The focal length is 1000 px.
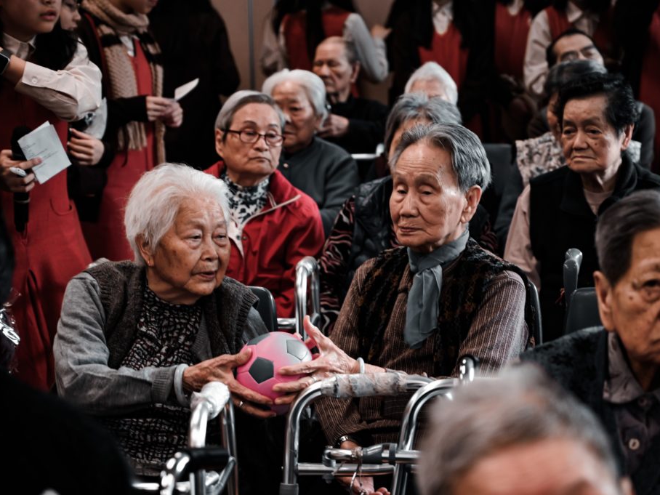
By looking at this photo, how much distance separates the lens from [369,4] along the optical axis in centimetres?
682

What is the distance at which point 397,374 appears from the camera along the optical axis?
2.29 metres

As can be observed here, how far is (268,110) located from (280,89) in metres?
0.80

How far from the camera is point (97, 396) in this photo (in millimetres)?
2493

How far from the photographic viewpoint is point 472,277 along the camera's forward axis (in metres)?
2.71

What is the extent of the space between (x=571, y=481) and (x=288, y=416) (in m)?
1.18

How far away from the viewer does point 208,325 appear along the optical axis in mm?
2726

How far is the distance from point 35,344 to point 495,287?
172cm

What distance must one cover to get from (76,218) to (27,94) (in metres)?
0.56

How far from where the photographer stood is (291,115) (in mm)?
4760

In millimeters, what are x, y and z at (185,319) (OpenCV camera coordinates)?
(-395, 197, 2741)

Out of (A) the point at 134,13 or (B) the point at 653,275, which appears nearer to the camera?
(B) the point at 653,275

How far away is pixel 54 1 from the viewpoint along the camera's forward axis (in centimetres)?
340

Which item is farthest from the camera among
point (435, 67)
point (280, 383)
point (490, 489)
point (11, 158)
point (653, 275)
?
point (435, 67)

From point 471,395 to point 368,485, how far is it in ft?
4.78

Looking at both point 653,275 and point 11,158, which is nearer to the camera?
point 653,275

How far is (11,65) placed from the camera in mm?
3311

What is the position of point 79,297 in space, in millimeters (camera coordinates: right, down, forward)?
(-657, 132, 2628)

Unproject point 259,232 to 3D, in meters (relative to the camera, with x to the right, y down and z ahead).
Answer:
(-0.28, -0.06, 3.90)

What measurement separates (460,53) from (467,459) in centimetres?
510

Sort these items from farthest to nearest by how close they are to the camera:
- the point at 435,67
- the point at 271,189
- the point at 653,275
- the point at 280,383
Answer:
the point at 435,67
the point at 271,189
the point at 280,383
the point at 653,275

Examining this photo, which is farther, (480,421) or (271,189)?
(271,189)

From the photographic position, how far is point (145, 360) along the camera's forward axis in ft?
8.71
